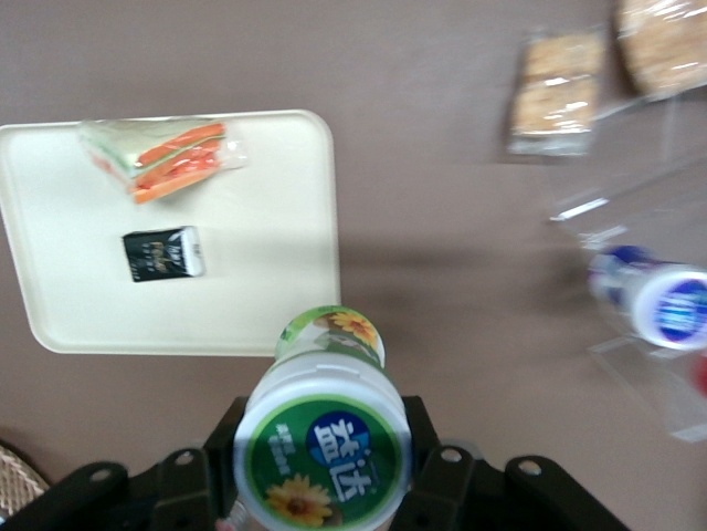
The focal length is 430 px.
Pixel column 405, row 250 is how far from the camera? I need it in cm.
approximately 45.5 cm

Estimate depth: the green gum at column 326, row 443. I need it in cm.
approximately 12.1 cm

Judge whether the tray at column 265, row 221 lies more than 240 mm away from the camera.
yes

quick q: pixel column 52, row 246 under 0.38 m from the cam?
no

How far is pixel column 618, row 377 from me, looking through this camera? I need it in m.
approximately 0.468 m

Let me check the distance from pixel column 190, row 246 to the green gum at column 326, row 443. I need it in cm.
approximately 38.2 cm

